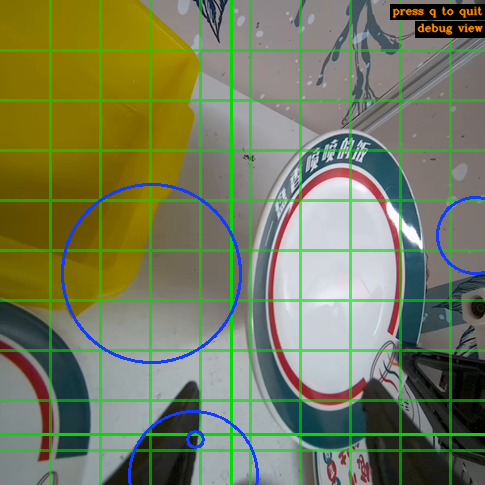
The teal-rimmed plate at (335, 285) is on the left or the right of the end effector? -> right
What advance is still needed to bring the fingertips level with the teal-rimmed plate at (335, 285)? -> 103 mm
